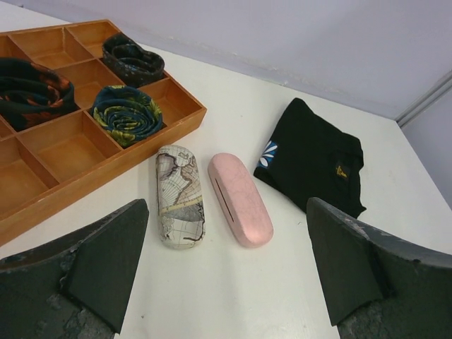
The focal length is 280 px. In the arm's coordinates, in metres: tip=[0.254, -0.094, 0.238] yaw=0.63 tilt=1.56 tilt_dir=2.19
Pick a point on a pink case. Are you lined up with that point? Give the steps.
Pink case: at (244, 208)
Spot straight below the gripper: (147, 301)
Offset right in the picture: about 0.108 m
Offset up in the picture: about 0.126 m
Picture right, in the arm's axes = (cos(yaw), sin(yaw)) = (cos(0.63), sin(0.63)) = (0.808, 0.589)
Picture up, in the arm's axes = (-sin(yaw), cos(yaw)) = (-0.589, 0.808)
Move = offset right * picture right + offset up * picture up = 0.108 * (0.808, 0.589) + 0.126 * (-0.589, 0.808) = (0.013, 0.165) m
New position = tip + move = (0.254, -0.094) + (0.013, 0.165) = (0.267, 0.071) m
Length of the move = sqrt(0.013^2 + 0.165^2) = 0.166 m
Lined up (within 0.02 m)? 0.166 >= 0.02, so no
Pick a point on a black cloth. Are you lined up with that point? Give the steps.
Black cloth: at (309, 159)
Spot straight below the gripper: (147, 301)
Offset right in the picture: about 0.261 m
Offset up in the picture: about 0.275 m
Picture right, in the arm's axes = (cos(yaw), sin(yaw)) = (cos(0.63), sin(0.63)) = (0.808, 0.589)
Picture up, in the arm's axes = (-sin(yaw), cos(yaw)) = (-0.589, 0.808)
Move = offset right * picture right + offset up * picture up = 0.261 * (0.808, 0.589) + 0.275 * (-0.589, 0.808) = (0.049, 0.376) m
New position = tip + move = (0.254, -0.094) + (0.049, 0.376) = (0.303, 0.282) m
Length of the move = sqrt(0.049^2 + 0.376^2) = 0.379 m
Lined up (within 0.02 m)? 0.379 >= 0.02, so no
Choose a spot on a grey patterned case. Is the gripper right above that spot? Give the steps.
Grey patterned case: at (179, 197)
Spot straight below the gripper: (147, 301)
Offset right in the picture: about 0.013 m
Offset up in the picture: about 0.120 m
Picture right, in the arm's axes = (cos(yaw), sin(yaw)) = (cos(0.63), sin(0.63)) = (0.808, 0.589)
Picture up, in the arm's axes = (-sin(yaw), cos(yaw)) = (-0.589, 0.808)
Move = offset right * picture right + offset up * picture up = 0.013 * (0.808, 0.589) + 0.120 * (-0.589, 0.808) = (-0.060, 0.105) m
New position = tip + move = (0.254, -0.094) + (-0.060, 0.105) = (0.194, 0.011) m
Length of the move = sqrt((-0.060)^2 + 0.105^2) = 0.121 m
Lined up (within 0.02 m)? 0.121 >= 0.02, so no
